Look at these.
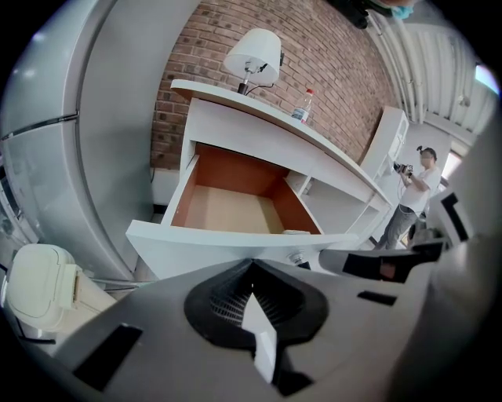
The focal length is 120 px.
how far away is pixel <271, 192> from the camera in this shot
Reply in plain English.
Around 16.2 inches.
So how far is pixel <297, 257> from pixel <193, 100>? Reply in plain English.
Straight line: 11.2 inches.
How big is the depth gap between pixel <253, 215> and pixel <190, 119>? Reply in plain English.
6.5 inches.
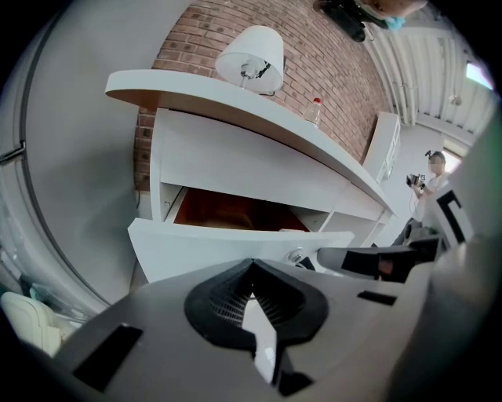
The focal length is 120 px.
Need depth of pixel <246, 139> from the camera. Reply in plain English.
Its depth is about 4.6 inches.
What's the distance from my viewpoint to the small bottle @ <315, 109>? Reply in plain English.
Estimated at 12.6 inches.
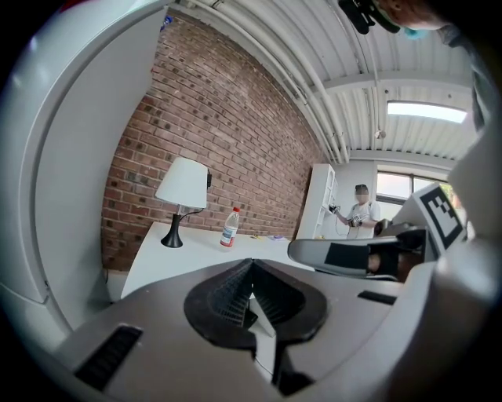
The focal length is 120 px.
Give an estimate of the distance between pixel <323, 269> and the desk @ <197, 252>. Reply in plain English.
Close to 20.1 inches.
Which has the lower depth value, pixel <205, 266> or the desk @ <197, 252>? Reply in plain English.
It's pixel <205, 266>.
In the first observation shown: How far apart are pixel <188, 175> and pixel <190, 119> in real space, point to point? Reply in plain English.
About 4.2 inches.
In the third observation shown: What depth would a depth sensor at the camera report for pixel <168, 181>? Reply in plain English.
About 14.8 inches from the camera.
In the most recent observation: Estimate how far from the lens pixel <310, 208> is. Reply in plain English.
About 65.6 inches.
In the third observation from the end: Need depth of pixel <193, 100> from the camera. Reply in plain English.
Depth: 6.4 inches.
